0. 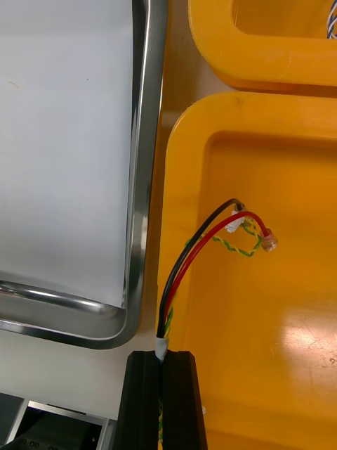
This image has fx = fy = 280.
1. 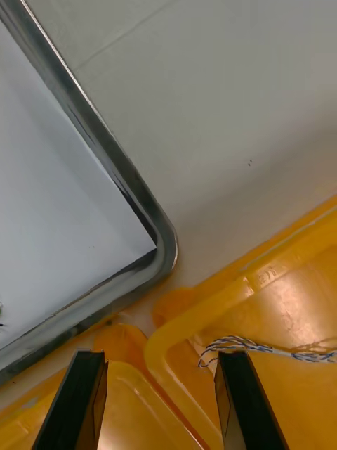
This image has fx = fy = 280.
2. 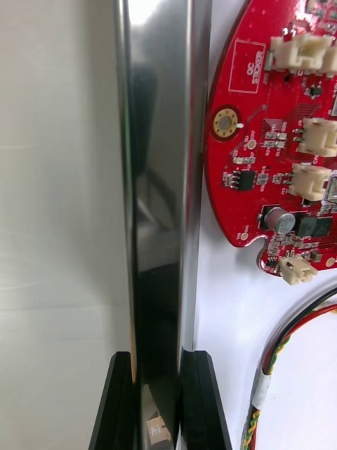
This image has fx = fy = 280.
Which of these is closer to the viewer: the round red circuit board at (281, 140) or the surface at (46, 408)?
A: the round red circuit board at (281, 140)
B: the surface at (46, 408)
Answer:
A: the round red circuit board at (281, 140)
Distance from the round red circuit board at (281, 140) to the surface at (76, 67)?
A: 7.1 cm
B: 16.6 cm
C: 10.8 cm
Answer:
A: 7.1 cm
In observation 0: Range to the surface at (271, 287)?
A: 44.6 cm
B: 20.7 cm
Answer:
B: 20.7 cm
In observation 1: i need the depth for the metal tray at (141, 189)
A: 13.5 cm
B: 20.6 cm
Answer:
B: 20.6 cm
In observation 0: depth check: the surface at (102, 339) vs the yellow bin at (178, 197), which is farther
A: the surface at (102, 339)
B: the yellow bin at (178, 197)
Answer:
A: the surface at (102, 339)
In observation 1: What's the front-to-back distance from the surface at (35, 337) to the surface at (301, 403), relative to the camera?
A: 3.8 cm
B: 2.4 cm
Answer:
A: 3.8 cm
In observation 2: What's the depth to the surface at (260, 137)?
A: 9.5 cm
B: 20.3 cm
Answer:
A: 9.5 cm
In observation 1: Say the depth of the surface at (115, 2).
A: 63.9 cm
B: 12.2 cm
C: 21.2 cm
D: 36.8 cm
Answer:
C: 21.2 cm
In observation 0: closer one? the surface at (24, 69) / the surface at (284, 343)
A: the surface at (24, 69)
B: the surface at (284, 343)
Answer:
A: the surface at (24, 69)
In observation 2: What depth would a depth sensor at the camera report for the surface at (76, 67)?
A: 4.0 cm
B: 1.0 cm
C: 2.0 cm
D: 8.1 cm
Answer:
D: 8.1 cm
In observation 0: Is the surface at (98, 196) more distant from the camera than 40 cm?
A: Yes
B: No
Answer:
B: No
